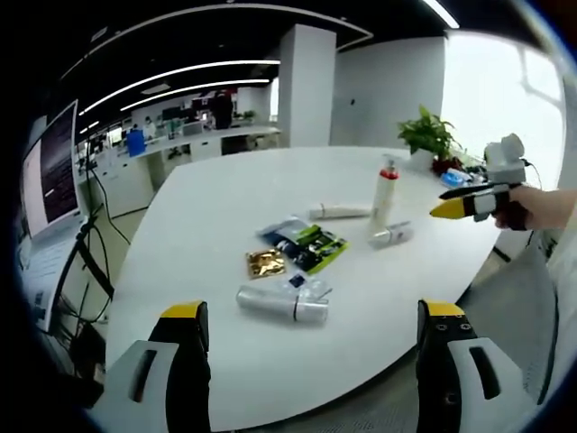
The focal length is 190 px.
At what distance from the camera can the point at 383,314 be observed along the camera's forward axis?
0.24 metres

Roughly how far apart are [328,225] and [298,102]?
2641 millimetres

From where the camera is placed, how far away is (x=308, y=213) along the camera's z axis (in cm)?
46.6

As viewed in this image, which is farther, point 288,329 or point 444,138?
point 444,138

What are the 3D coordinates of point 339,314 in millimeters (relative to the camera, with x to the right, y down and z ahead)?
(45, 128, 241)

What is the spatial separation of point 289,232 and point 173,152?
16.614 ft

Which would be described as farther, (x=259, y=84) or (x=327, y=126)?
(x=259, y=84)

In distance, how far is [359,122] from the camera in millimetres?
2866

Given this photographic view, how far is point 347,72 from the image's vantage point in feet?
8.66

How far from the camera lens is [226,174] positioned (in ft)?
2.35

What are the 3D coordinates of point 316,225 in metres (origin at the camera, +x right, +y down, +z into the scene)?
(0.021, 0.008, 0.418)

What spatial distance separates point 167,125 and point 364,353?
5.84 meters

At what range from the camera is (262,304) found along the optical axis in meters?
0.22

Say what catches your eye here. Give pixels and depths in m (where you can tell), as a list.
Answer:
- red band [389,173]
- white tube [341,211]: 0.446 m
- white table [225,194]: 0.550 m
- small clear bottle [390,235]
- gold sachet [266,263]: 0.317 m
- potted plant [428,135]: 0.801 m

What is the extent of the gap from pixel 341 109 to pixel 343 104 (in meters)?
0.13

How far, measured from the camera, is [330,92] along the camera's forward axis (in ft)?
8.11

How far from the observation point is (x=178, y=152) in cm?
375.9

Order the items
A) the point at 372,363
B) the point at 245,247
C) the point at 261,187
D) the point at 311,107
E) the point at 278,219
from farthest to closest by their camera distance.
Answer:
1. the point at 311,107
2. the point at 261,187
3. the point at 278,219
4. the point at 245,247
5. the point at 372,363
